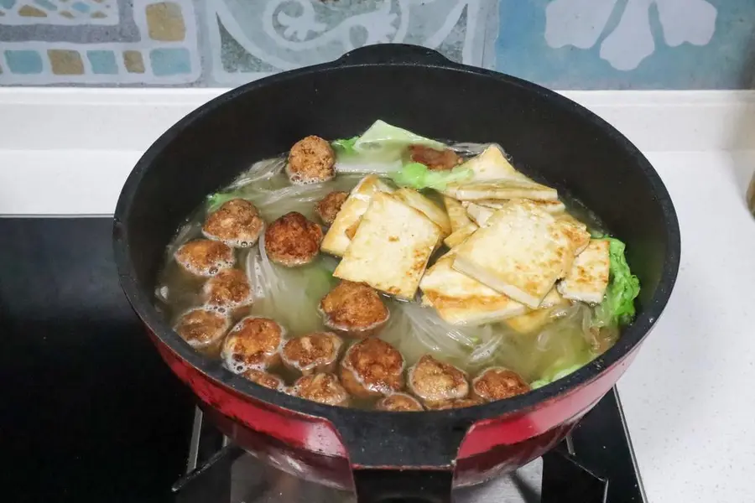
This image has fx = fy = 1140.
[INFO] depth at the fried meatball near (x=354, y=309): 548 mm.
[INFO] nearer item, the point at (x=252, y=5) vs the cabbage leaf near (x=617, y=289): The cabbage leaf near (x=617, y=289).
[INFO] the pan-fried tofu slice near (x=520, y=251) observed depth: 550 mm.
